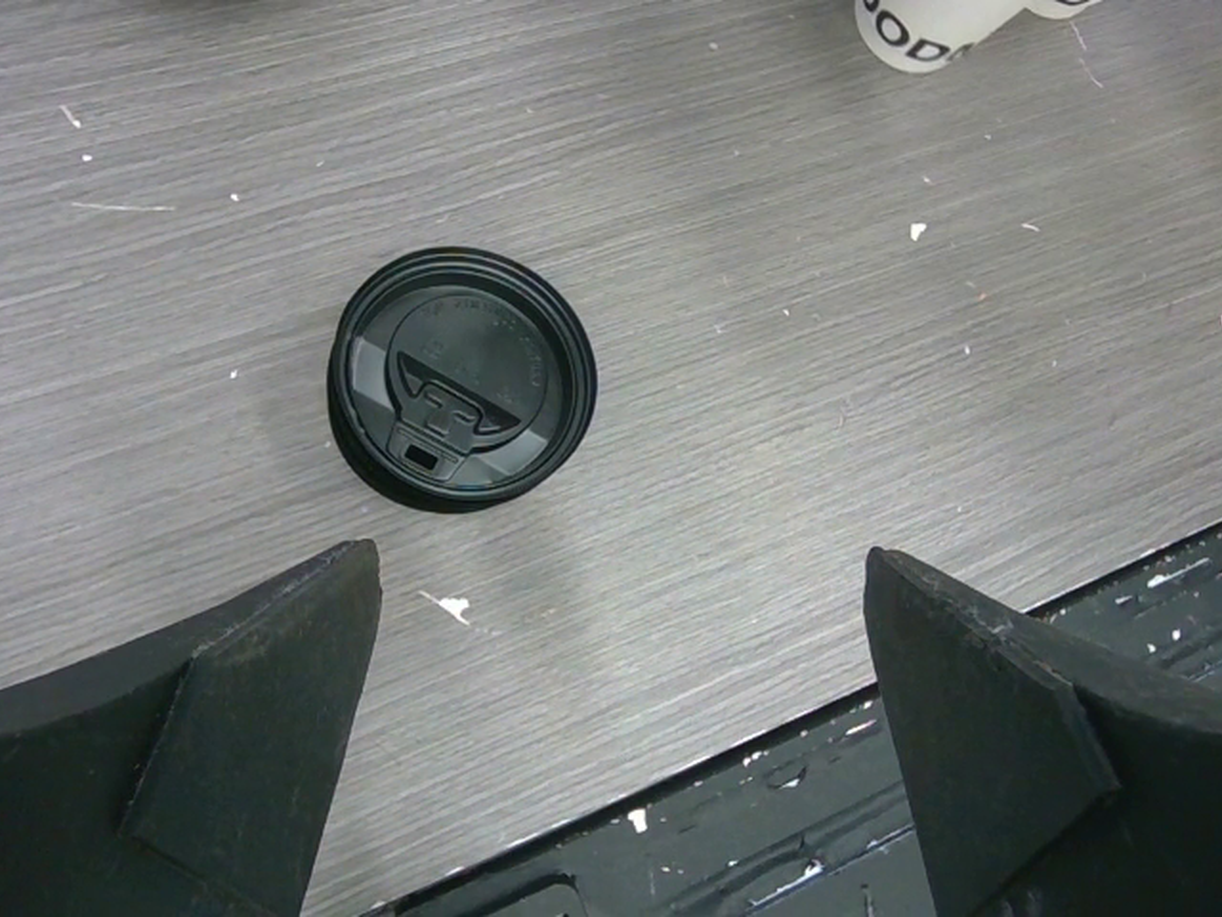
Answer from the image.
Tell me how wide the black lid located at (463, 362) is. (Unit: centimetres)
9.3 centimetres
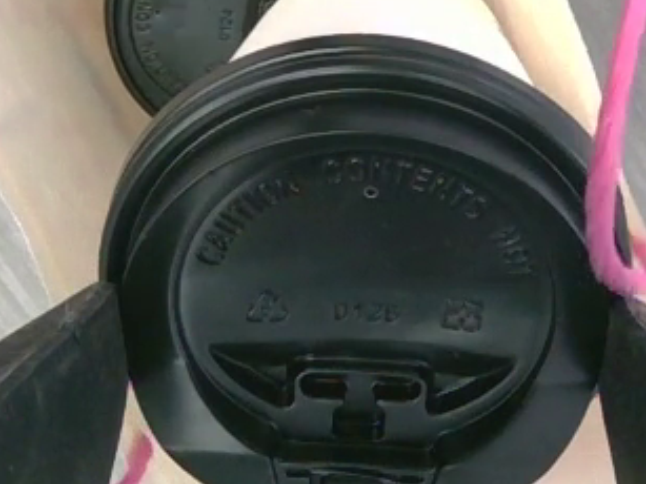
Tell me how wide the cup located at (365, 301) is. (Unit: centimetres)
8.3 centimetres
